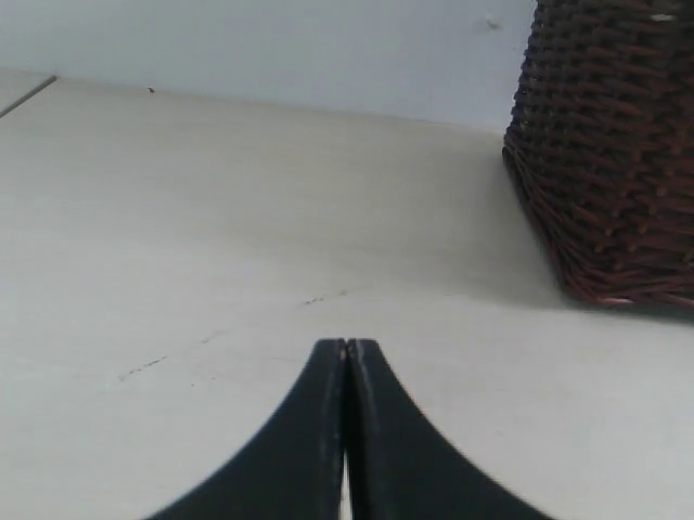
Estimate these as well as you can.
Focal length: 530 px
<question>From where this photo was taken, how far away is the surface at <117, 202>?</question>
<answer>47.5cm</answer>
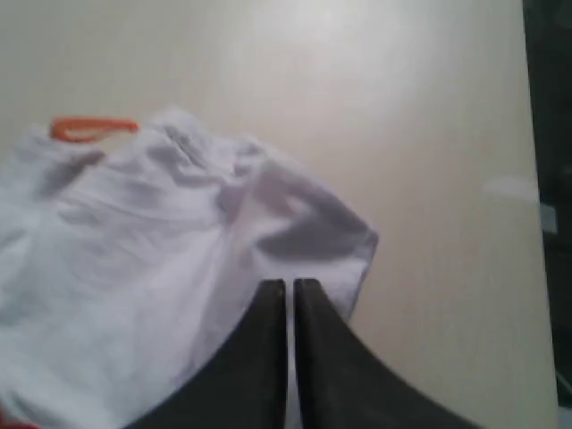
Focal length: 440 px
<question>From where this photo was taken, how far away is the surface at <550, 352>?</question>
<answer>26.6cm</answer>
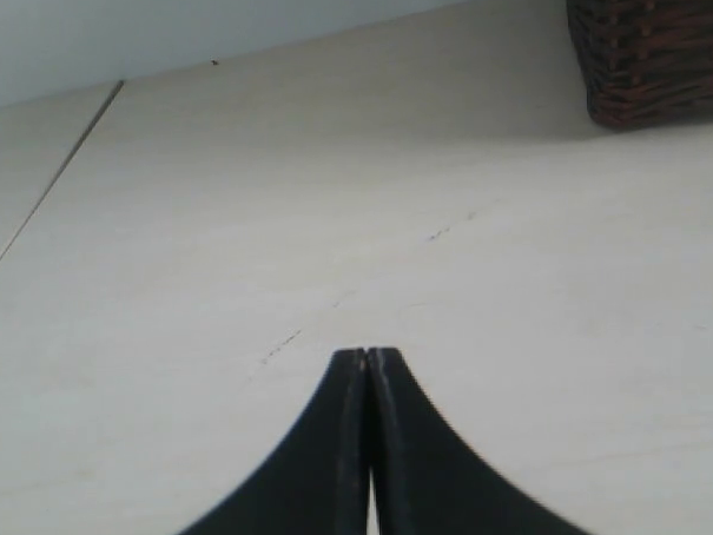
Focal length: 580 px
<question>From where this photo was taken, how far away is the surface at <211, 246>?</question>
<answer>42.5cm</answer>
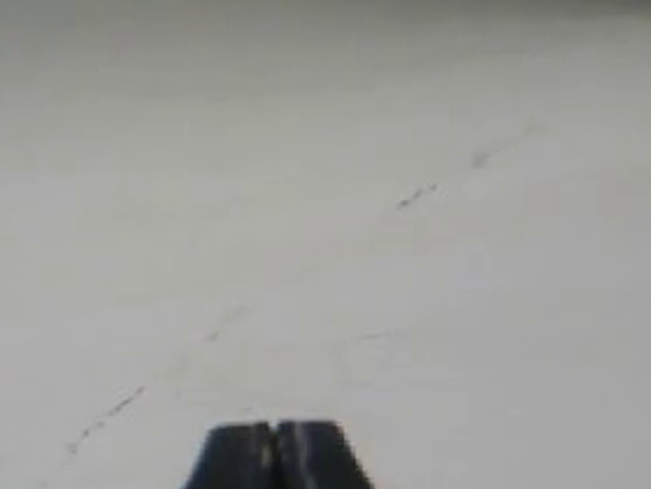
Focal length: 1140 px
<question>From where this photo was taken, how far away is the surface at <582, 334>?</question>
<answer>32.3cm</answer>
